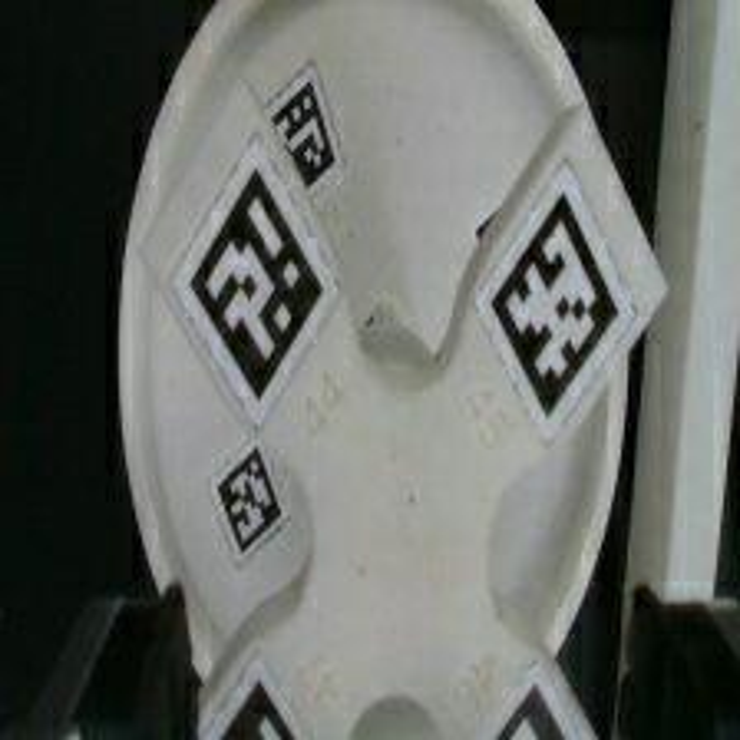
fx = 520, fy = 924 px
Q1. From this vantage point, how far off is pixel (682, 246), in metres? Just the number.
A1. 0.21

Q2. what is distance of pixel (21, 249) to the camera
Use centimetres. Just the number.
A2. 21

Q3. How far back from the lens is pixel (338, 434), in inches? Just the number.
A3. 4

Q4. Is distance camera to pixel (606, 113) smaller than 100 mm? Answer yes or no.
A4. No

